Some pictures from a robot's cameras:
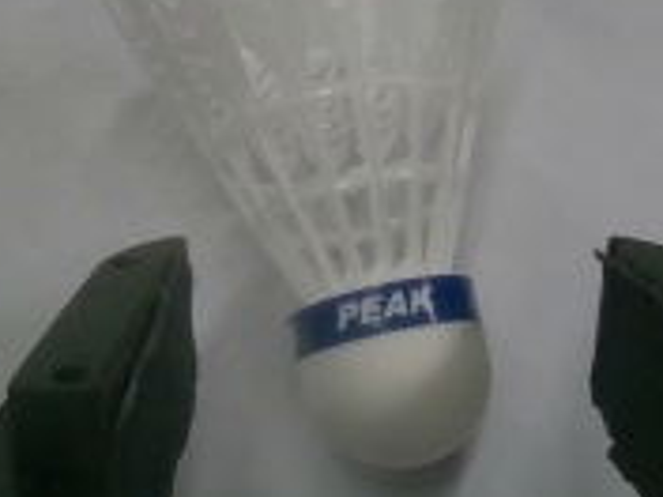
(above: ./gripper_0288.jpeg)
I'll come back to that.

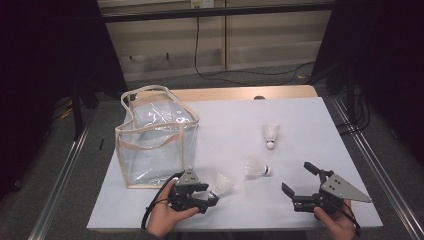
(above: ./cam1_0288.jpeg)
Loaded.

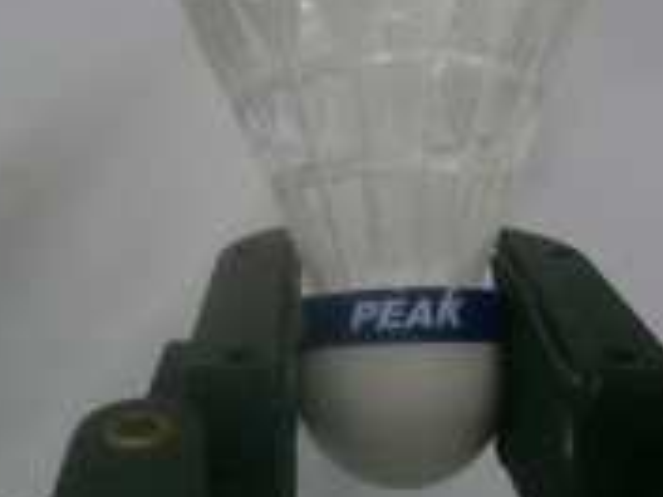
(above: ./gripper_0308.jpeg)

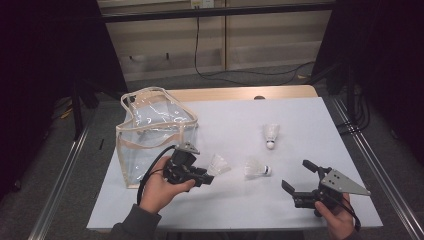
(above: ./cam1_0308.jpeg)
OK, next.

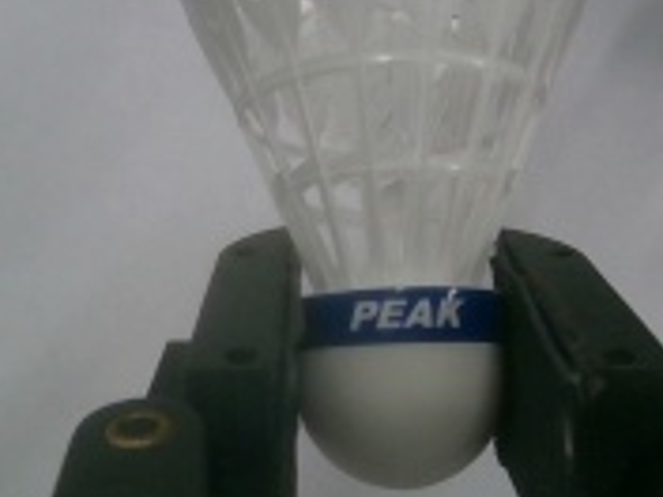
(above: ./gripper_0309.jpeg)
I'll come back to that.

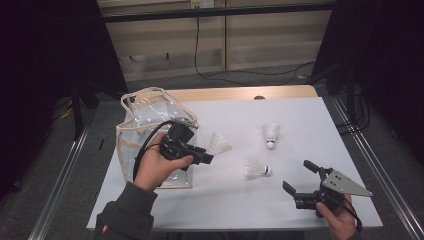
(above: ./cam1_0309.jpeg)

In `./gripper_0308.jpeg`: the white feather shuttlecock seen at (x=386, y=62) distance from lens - 8 centimeters
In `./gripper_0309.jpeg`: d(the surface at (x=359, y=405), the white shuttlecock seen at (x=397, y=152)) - 3 centimeters
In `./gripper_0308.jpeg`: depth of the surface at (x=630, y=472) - 8 centimeters
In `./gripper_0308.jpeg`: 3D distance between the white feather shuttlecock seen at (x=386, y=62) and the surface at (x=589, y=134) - 19 centimeters
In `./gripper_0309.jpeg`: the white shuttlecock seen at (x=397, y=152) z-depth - 8 centimeters
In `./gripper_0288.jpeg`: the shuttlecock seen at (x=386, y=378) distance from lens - 10 centimeters
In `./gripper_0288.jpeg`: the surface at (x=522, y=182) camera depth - 15 centimeters
